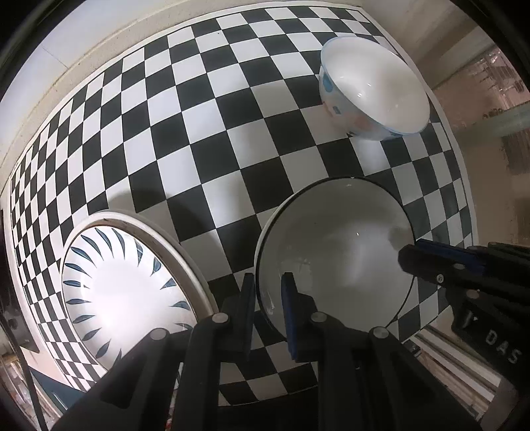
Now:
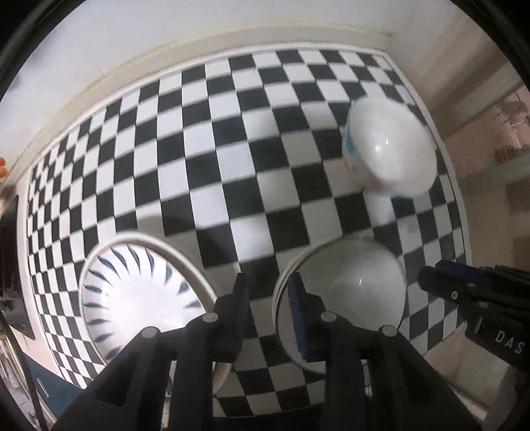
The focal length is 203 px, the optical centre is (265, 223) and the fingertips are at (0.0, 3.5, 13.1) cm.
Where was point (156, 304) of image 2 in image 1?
[135, 289]
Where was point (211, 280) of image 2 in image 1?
[185, 254]
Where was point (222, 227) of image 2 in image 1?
[194, 192]
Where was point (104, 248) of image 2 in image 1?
[75, 236]
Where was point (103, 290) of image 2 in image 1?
[82, 282]
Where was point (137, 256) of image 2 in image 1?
[107, 238]
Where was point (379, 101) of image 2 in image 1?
[356, 40]
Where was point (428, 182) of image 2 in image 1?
[420, 121]
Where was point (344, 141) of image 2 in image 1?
[321, 82]
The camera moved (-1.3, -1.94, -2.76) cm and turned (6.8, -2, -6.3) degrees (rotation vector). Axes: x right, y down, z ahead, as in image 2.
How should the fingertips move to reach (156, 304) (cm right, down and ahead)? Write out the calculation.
Match in image 1: (135, 289)
Lens distortion: too large to triangulate
Estimated depth ~ 20.8 cm
Right of the camera ~ -13.4 cm
Down from the camera ~ 9.9 cm
From the fingertips = (right, down, depth) - fingertips = (-13.4, 9.9, 20.8) - (0.0, 3.5, 13.1) = (-13.4, 6.4, 7.7) cm
If I closed now, would that point be between the fingertips? no
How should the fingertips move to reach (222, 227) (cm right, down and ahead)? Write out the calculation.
Match in image 1: (194, 192)
Lens distortion: too large to triangulate
Estimated depth ~ 22.4 cm
Right of the camera = (x - centre x) * depth / focal length = (222 - 265) * 22.4 / 203 = -4.7 cm
Down from the camera = (y - centre y) * depth / focal length = (227 - 223) * 22.4 / 203 = 0.4 cm
From the fingertips = (right, down, depth) - fingertips = (-4.7, 0.4, 22.4) - (0.0, 3.5, 13.1) = (-4.7, -3.1, 9.3) cm
If I closed now, would that point be between the fingertips? no
